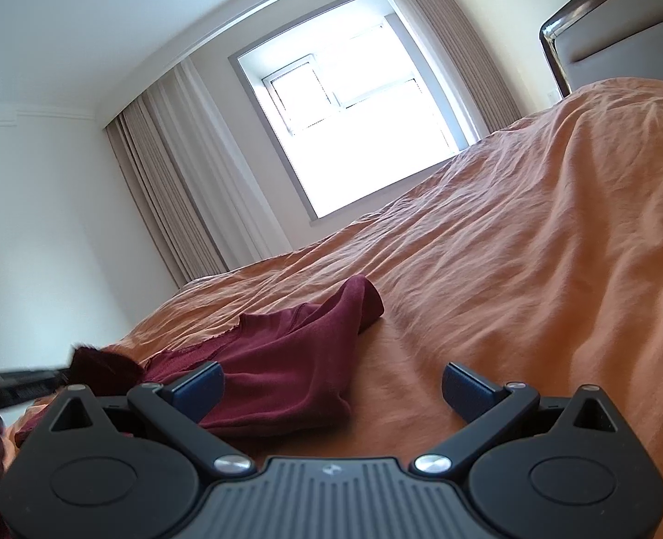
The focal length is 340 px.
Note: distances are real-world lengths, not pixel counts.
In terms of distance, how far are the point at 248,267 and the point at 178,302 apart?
0.172 meters

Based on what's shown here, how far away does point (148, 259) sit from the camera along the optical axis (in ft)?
8.760

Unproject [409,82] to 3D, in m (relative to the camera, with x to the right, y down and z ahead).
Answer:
(0.709, -1.709, 2.734)

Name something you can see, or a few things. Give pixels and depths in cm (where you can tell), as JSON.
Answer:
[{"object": "bright window", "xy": [357, 133]}, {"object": "orange bedspread", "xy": [537, 239], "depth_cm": 21.0}]

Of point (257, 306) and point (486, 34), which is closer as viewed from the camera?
point (257, 306)

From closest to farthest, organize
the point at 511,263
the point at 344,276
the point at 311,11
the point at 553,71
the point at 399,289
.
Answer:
the point at 511,263, the point at 399,289, the point at 344,276, the point at 553,71, the point at 311,11

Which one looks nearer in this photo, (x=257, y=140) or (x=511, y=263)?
(x=511, y=263)

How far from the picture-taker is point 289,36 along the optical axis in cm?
247.9

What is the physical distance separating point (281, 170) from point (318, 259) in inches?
88.49

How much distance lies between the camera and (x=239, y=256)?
279.2cm

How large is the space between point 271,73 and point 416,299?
341.6cm

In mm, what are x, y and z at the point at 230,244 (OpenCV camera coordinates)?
(-838, -213, 2778)

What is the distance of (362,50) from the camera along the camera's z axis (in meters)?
2.745

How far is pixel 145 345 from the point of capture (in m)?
0.565

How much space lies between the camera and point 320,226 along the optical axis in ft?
8.900

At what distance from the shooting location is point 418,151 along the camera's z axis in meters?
2.762

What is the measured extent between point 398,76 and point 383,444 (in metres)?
3.272

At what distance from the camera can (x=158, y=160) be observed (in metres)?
2.660
